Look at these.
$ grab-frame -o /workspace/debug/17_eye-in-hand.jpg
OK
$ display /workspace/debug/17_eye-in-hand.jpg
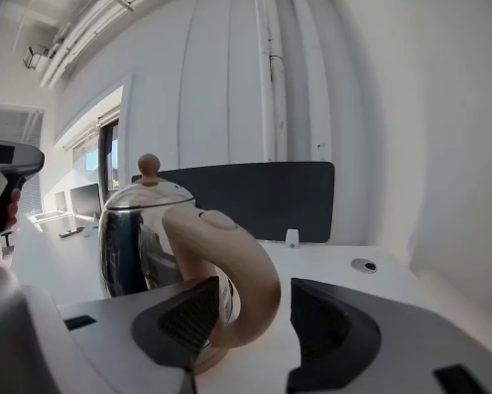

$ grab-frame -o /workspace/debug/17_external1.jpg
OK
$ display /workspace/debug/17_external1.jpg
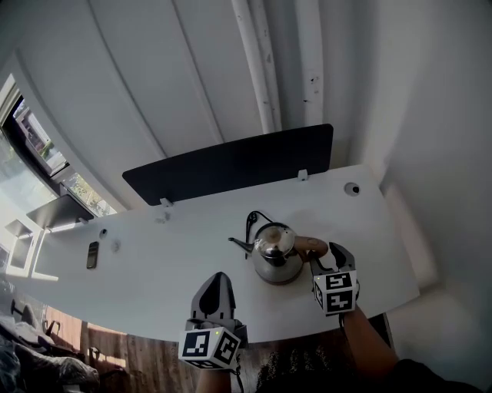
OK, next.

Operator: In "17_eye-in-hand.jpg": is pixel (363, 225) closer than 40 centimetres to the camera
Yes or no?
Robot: No.
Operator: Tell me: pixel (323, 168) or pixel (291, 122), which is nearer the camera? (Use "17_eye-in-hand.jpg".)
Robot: Pixel (323, 168).
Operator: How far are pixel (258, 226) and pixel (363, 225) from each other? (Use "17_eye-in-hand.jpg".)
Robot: Around 57.7 centimetres.
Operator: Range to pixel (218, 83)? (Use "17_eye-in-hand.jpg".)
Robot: Around 70.5 centimetres.
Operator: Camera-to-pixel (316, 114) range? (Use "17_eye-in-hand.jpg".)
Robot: Around 54.5 centimetres.
